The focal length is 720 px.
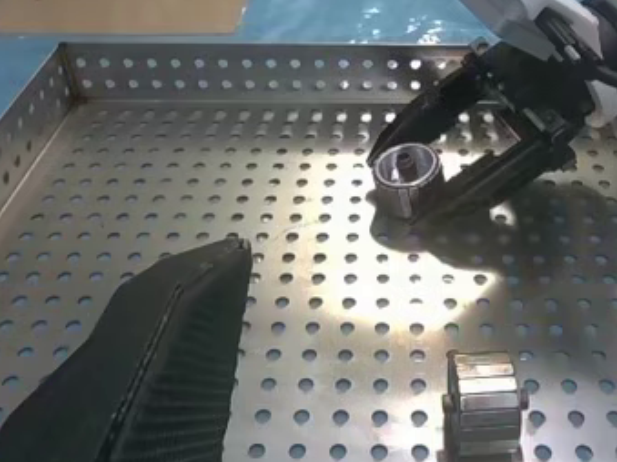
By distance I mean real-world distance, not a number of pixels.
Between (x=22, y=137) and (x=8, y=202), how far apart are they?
0.135 feet

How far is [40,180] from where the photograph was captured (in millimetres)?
395

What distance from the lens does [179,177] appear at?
389 mm

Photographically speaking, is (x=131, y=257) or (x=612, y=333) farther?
(x=131, y=257)

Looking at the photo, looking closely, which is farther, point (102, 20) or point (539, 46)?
point (102, 20)

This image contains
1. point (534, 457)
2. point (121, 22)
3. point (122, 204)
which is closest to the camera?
point (534, 457)

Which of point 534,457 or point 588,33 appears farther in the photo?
point 588,33

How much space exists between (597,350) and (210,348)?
0.225 metres

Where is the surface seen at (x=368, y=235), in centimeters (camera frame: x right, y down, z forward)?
(3.0, 0.2, 34.3)

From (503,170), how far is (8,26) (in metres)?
0.407

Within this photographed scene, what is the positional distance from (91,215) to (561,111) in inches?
9.31

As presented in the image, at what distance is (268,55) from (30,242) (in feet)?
0.569

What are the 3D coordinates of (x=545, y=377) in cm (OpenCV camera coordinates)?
(9.0, 5.6, 26.5)

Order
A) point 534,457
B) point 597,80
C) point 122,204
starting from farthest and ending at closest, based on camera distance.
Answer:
1. point 122,204
2. point 597,80
3. point 534,457

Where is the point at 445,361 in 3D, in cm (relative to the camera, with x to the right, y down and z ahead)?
(5.5, 5.2, 28.1)

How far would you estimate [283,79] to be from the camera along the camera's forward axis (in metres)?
0.437

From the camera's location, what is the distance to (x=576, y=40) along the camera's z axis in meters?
0.296

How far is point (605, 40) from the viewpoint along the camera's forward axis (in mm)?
313

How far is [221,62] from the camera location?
1.434ft

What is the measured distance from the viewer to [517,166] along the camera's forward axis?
1.059 feet

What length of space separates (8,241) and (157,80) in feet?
0.467

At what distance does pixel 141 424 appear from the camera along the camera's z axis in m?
0.066

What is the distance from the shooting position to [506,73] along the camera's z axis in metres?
0.328
